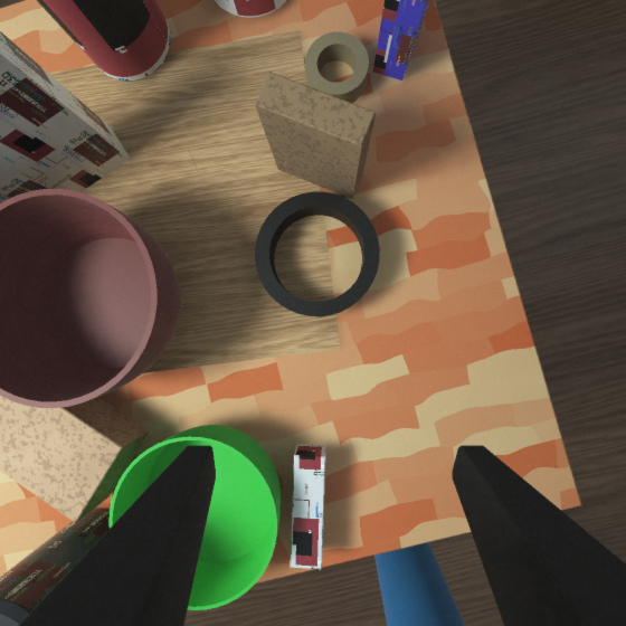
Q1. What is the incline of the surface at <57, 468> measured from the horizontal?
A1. 0 deg

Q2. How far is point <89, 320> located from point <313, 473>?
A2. 22.9 centimeters

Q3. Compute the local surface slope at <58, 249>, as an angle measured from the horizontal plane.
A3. 67 deg

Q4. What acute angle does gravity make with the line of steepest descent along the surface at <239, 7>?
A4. 0 deg

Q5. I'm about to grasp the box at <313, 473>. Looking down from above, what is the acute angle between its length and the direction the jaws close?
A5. 89 deg

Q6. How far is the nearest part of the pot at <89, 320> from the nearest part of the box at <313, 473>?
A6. 13.0 centimeters

